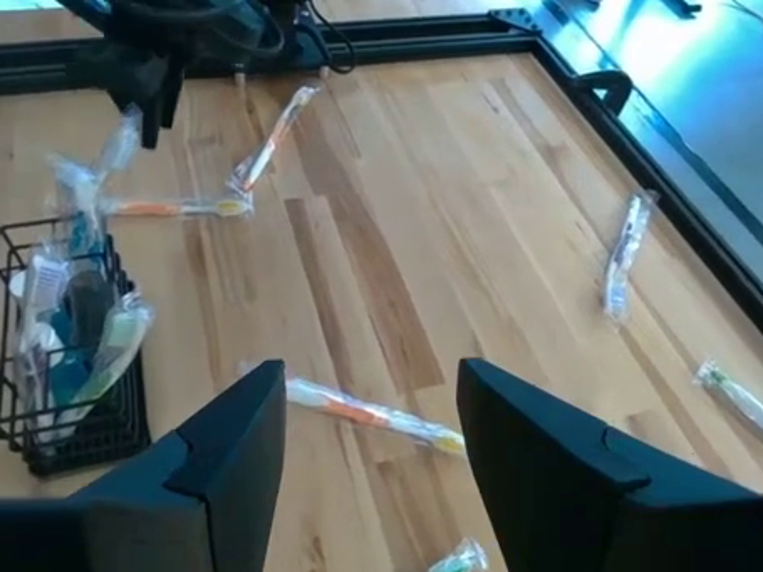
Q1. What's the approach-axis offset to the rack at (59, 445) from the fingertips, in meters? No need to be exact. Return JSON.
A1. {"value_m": 0.21}

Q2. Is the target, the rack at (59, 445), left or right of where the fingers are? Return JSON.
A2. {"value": "left"}

